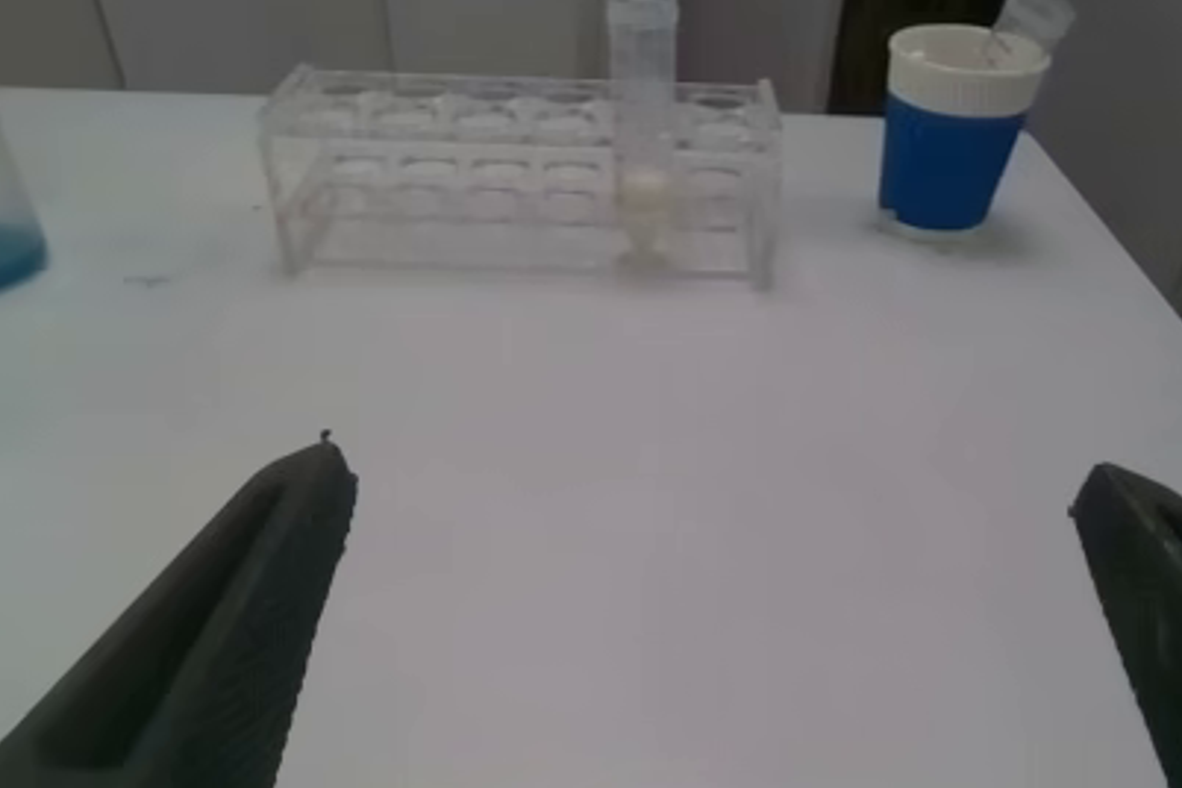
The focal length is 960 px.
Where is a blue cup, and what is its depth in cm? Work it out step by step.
Location: (965, 66)
Endpoints: (887, 126), (1016, 138)
Size in the image = √((1016 − 887)² + (138 − 126)²) = 130 px
Real size ≈ 6.3 cm
Distance from the camera = focal length × real size ÷ size in the image = 960 × 6.3 ÷ 130 = 46.5 cm
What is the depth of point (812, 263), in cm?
48.4
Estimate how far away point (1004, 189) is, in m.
0.561
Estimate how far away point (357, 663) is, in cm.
28.5
